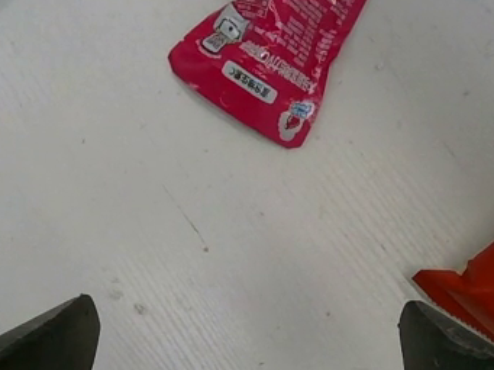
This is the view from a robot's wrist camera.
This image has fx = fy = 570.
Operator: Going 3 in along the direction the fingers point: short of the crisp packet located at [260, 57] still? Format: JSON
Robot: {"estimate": true}
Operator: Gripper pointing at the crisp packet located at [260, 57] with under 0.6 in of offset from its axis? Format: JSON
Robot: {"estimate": false}
